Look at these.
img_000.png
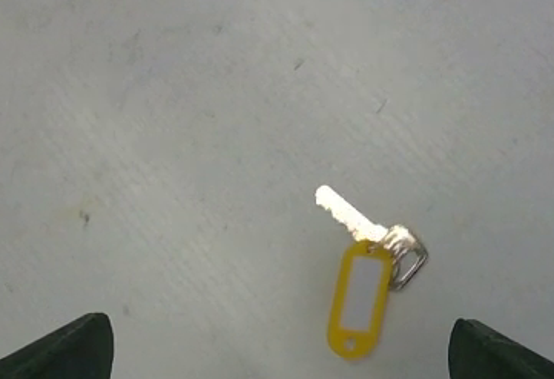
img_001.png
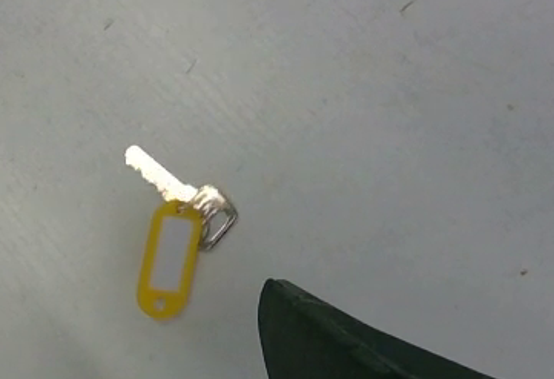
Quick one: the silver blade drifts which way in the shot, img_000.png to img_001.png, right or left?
left

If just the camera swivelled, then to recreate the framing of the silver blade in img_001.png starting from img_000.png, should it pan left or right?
right

